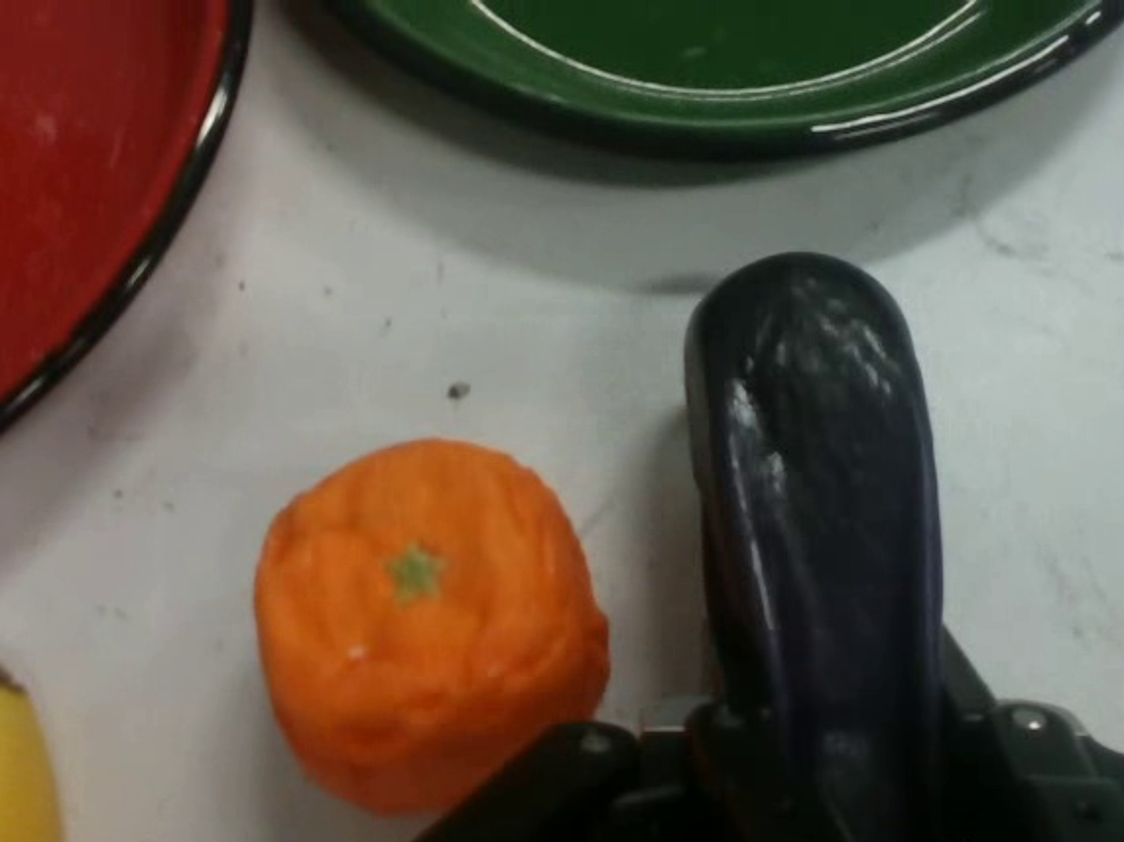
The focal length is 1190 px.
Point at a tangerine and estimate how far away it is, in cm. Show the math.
Position in the image: (428, 622)
Edges: (271, 699), (579, 546)
Size in the image = sqrt((579 - 271)**2 + (699 - 546)**2) = 344 px
Actual size ~ 5.4 cm
Distance from the camera = focal length * actual size / size in the image = 1190 * 5.4 / 344 = 18.7 cm
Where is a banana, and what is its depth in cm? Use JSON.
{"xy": [22, 827], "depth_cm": 19.8}
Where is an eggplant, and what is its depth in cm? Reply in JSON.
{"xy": [827, 551], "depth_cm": 16.3}
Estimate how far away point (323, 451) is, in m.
0.24
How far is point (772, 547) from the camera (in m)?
0.16
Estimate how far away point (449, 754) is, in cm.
18.1
